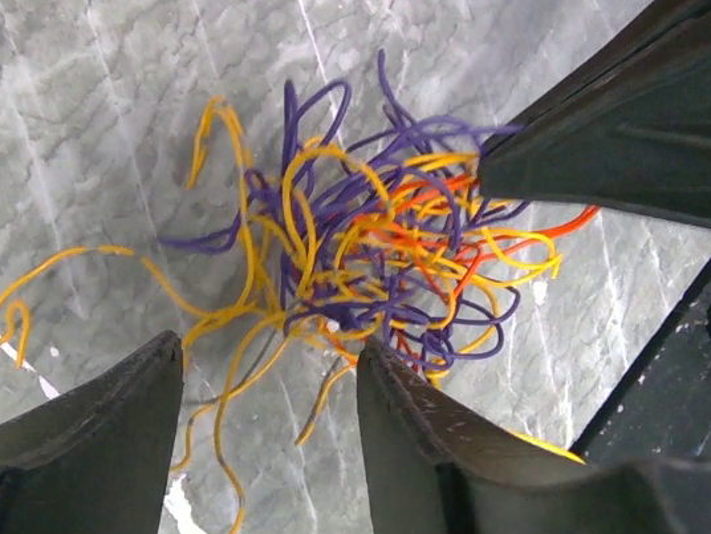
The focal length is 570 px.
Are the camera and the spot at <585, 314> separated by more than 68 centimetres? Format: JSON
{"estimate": false}
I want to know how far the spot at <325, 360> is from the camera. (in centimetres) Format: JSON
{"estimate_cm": 21.3}
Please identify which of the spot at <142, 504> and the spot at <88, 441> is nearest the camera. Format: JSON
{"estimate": "spot at <88, 441>"}
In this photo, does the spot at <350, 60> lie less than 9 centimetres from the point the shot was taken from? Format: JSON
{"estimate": false}
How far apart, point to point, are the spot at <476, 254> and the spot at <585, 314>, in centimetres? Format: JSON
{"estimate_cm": 8.4}
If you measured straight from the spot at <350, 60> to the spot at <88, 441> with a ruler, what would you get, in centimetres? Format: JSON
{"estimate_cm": 17.6}
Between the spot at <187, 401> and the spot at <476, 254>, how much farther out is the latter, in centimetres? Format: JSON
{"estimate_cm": 4.8}
